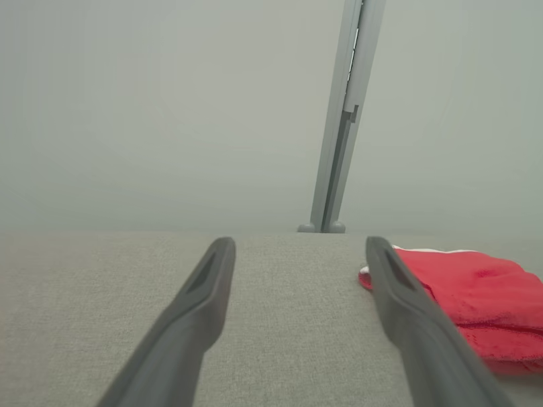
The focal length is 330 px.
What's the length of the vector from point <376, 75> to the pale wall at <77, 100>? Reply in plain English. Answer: Around 524 millimetres.
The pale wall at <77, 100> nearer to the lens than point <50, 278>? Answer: No.
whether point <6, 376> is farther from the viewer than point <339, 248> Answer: No.
